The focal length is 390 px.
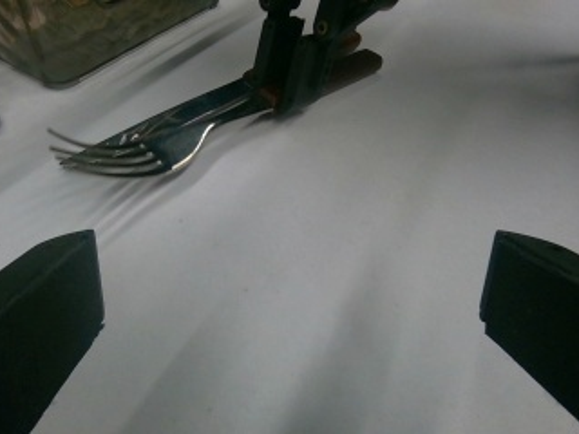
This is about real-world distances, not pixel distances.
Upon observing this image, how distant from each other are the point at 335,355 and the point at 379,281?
37 millimetres

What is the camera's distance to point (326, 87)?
220mm

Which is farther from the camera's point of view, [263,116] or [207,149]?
[263,116]

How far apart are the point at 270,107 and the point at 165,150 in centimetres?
6.1

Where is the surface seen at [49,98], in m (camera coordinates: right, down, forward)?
(-0.122, -0.060, 0.189)

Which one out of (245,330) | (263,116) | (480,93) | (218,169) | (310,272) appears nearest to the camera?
(245,330)

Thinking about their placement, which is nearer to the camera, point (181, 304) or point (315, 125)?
point (181, 304)

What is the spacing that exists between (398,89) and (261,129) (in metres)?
0.102

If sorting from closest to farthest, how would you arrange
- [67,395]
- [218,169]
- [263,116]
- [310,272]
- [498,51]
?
[67,395], [310,272], [218,169], [263,116], [498,51]

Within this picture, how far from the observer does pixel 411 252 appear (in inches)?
6.74

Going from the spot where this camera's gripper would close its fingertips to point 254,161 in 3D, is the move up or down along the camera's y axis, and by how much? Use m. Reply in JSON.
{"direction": "up", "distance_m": 0.034}

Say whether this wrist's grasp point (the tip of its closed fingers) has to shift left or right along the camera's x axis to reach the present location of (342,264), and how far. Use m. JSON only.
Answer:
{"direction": "right", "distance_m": 0.022}

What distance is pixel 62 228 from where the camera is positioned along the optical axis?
0.145m

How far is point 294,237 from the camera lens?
164 mm

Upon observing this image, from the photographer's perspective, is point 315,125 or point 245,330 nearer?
point 245,330

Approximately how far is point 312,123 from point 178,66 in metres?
0.087

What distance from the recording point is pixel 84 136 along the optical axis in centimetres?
17.7

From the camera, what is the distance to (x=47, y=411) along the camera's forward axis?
0.353 ft

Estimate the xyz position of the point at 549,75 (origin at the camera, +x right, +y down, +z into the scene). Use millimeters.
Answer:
(186, -102, 298)

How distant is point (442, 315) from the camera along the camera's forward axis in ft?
0.507

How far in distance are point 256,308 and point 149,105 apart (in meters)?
0.124

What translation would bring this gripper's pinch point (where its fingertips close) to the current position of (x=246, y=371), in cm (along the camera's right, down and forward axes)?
(-1.3, 4.3, 1.3)

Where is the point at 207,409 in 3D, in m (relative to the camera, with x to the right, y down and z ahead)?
(-0.025, 0.058, 0.117)

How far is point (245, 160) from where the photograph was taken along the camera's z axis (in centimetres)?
18.7

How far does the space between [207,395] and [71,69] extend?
17.3 cm

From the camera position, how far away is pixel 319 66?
7.63 inches

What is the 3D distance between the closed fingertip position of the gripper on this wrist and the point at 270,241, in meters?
0.047
